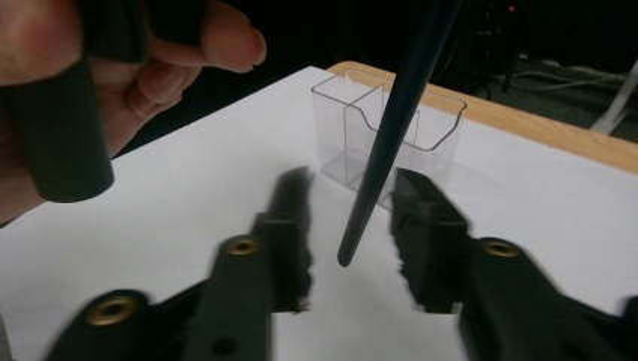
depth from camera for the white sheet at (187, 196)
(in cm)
36.1 centimeters

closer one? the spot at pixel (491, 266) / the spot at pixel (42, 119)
the spot at pixel (491, 266)

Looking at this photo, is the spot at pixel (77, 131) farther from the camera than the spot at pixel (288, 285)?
yep

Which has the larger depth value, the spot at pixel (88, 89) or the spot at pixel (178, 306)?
the spot at pixel (88, 89)

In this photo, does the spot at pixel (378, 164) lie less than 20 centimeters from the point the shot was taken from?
yep

